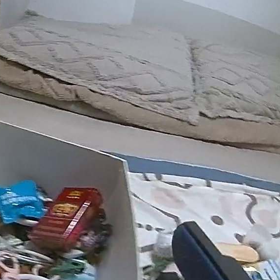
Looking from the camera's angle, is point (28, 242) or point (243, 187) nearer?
point (28, 242)

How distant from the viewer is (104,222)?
36.7 cm

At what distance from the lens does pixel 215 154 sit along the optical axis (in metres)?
0.859

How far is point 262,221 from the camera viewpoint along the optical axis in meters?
0.545

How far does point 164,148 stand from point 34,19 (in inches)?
27.06

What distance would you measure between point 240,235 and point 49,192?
0.337m

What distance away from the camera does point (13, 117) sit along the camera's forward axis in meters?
0.703

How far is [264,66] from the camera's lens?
109.9 centimetres

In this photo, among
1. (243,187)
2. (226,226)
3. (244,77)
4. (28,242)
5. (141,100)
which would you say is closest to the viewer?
(28,242)

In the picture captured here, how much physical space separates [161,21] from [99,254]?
105.6cm

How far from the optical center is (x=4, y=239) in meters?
0.329

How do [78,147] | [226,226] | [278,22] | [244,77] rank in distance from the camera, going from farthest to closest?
[278,22]
[244,77]
[226,226]
[78,147]

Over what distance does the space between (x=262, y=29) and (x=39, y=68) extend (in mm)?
1016

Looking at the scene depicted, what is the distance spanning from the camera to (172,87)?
0.928 m

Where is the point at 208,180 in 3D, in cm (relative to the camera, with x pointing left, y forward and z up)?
(-14.4, 60.6, -8.1)

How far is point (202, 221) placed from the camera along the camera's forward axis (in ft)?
1.675

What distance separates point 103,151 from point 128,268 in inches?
16.80

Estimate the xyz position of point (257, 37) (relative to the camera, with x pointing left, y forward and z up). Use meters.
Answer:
(-0.568, 1.263, 0.446)

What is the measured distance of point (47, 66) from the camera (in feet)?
2.724

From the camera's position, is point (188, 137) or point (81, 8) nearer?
point (188, 137)

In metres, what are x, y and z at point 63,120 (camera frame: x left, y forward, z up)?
(0.203, 0.785, 0.053)

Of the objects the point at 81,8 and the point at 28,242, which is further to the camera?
the point at 81,8

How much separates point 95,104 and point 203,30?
0.666m
